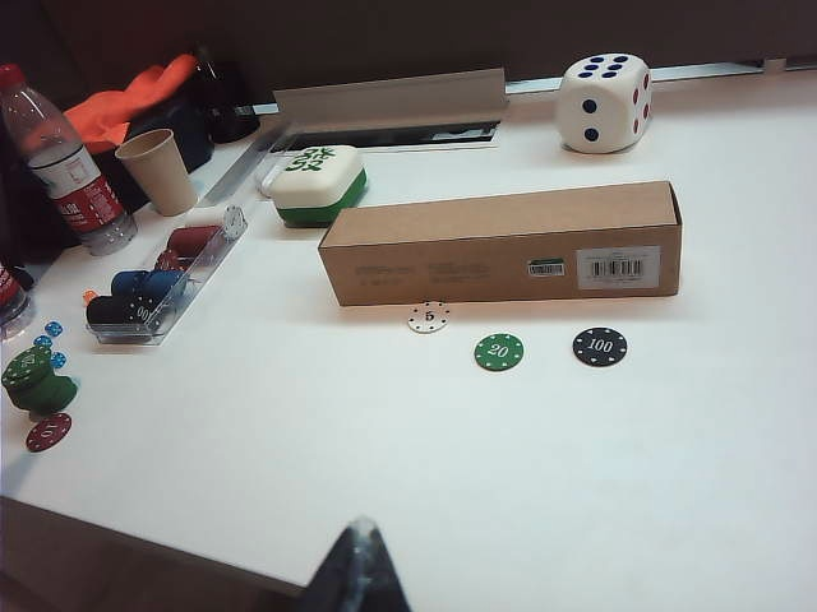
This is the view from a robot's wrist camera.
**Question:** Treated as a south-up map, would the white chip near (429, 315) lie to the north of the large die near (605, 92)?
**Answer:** Yes.

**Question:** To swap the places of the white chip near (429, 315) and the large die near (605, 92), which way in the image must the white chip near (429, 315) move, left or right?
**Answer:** Right.

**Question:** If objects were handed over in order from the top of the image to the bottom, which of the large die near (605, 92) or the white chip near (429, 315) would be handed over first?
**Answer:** The large die.

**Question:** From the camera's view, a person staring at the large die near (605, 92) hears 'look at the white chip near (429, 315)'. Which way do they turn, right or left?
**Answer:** Left.

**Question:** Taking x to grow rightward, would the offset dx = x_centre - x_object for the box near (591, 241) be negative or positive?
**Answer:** Negative.

